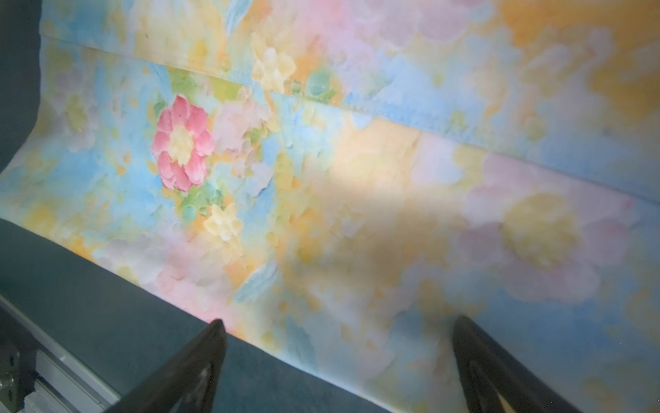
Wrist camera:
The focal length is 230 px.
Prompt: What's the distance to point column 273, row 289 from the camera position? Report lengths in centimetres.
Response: Approximately 11.8 centimetres.

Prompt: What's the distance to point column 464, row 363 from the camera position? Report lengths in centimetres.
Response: Approximately 9.0 centimetres.

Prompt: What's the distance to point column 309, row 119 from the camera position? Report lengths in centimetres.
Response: Approximately 10.6 centimetres.

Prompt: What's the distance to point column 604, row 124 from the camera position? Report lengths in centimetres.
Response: Approximately 7.5 centimetres.

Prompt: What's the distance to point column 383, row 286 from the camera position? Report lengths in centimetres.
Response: Approximately 10.2 centimetres.

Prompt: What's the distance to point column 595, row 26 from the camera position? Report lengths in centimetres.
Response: Approximately 7.3 centimetres.

